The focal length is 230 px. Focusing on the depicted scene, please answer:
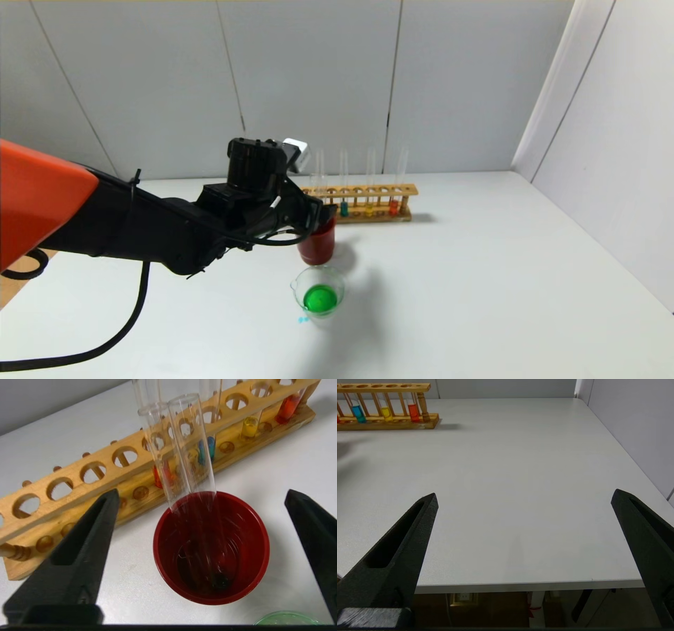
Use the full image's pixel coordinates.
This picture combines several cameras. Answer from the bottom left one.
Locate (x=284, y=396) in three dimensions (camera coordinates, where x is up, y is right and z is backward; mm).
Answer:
(108, 115, -215)

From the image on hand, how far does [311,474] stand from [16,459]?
1.285 feet

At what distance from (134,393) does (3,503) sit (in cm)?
25.1

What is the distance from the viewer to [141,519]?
0.884 feet

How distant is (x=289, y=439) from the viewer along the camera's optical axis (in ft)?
0.955

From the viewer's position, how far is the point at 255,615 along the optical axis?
21.6cm

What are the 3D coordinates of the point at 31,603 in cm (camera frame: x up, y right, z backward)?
(-2.8, -3.8, -6.6)

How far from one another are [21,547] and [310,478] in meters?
0.336

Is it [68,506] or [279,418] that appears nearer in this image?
[68,506]

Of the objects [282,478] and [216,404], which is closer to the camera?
[216,404]

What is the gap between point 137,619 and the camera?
8.97 inches

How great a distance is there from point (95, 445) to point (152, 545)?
0.167 metres

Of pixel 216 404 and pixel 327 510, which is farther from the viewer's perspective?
pixel 327 510

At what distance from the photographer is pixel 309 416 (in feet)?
0.935

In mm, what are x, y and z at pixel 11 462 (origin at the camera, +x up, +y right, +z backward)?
(59, -215, -325)

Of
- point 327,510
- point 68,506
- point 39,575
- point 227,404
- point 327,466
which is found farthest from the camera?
point 327,466

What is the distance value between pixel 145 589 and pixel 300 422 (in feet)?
0.925

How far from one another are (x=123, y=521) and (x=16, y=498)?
10.3 cm

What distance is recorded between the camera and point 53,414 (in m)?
0.356

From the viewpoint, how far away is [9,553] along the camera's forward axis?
0.749 feet

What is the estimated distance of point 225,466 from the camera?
0.927 feet

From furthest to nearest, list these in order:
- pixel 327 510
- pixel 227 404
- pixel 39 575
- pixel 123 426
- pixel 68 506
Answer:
pixel 123 426 > pixel 327 510 > pixel 227 404 > pixel 68 506 > pixel 39 575

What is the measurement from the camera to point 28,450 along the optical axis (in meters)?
0.330
